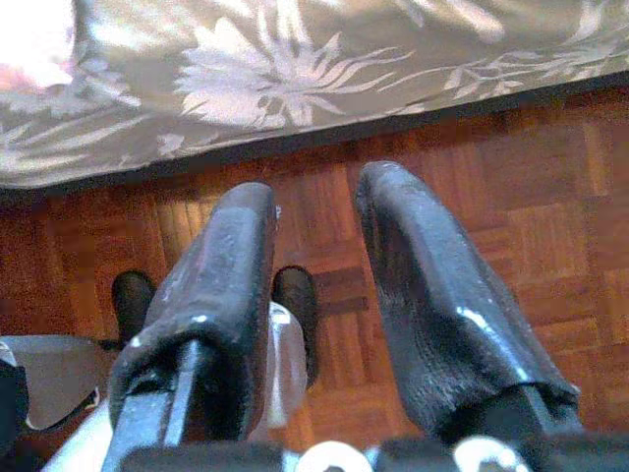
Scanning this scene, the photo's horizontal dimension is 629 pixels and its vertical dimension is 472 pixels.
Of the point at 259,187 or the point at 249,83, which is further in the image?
the point at 249,83

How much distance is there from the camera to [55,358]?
359 mm

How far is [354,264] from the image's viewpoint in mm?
687

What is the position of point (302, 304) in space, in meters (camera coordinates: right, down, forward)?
(-0.015, 0.114, 0.624)

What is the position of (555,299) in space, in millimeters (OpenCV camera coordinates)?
(437, 119, 696)

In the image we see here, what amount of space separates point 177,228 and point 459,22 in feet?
1.787

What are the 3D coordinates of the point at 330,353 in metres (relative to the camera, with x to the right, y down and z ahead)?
(0.034, 0.216, 0.703)

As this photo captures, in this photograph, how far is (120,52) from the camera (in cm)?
28.7

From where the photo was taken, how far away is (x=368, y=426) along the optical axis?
0.708 metres

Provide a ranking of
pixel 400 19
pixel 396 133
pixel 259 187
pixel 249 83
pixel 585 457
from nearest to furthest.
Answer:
pixel 585 457 < pixel 259 187 < pixel 400 19 < pixel 249 83 < pixel 396 133

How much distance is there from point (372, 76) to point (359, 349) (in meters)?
0.486

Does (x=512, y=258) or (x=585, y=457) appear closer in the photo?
(x=585, y=457)

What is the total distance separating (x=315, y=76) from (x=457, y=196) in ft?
1.380

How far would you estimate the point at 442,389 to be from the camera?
0.061 meters

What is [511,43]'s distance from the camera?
0.356 metres

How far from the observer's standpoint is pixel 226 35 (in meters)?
0.289

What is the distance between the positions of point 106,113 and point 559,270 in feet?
2.405

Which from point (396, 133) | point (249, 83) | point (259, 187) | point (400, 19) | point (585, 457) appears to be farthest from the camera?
point (396, 133)

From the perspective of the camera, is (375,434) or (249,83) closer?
(249,83)

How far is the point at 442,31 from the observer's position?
0.320 meters

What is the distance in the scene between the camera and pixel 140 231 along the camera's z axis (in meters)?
0.696

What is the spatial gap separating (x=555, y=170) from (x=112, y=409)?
2.547ft

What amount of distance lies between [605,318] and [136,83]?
81.7 centimetres
